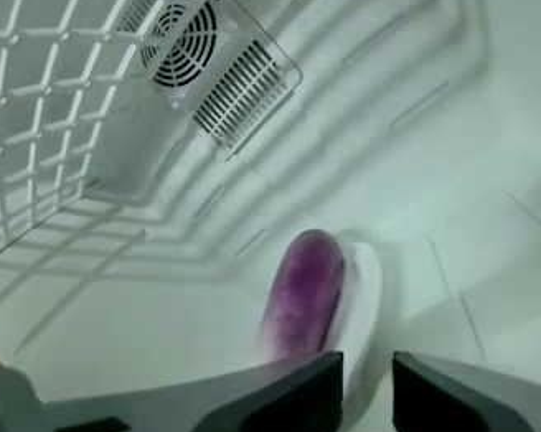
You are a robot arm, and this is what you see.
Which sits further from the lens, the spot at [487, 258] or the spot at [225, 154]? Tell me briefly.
The spot at [225, 154] is farther.
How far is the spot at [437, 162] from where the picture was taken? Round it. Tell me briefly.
I'd say 0.17 m.
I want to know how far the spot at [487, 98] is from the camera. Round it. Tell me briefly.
Looks like 0.13 m.
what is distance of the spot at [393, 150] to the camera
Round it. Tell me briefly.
Somewhere near 0.18 m.
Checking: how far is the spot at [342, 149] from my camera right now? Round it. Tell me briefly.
0.20 m.
